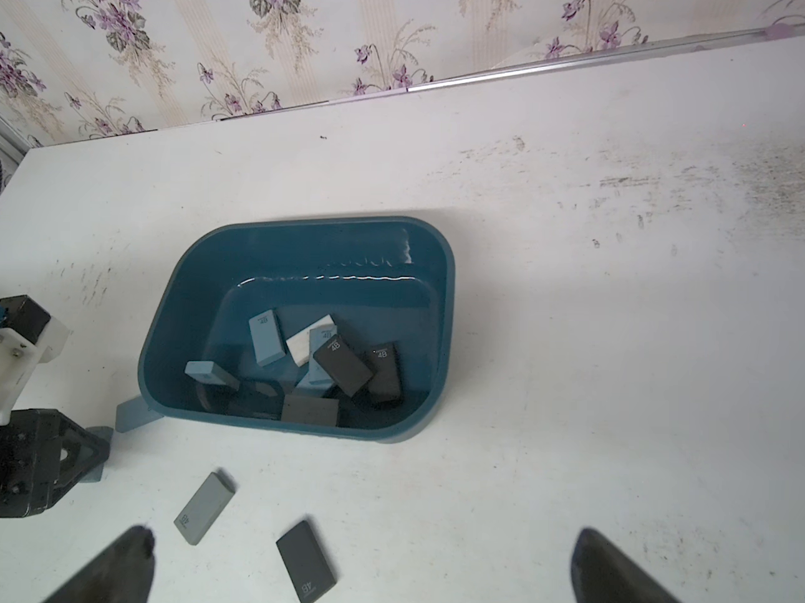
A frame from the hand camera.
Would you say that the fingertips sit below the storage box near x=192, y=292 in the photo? Yes
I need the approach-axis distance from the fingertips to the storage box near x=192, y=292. 28.8 cm
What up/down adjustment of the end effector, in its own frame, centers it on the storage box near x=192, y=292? Down: 6.7 cm
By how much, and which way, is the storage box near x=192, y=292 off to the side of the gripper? Left: 15.0 cm
